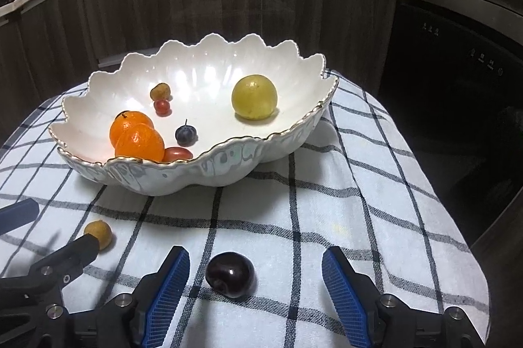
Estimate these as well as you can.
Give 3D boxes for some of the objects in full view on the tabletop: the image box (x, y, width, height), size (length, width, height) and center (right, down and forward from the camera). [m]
1. dark cherry: [205, 252, 50, 47], [0.027, 0.023, 0.020], [-0.017, 0.060, 0.138] m

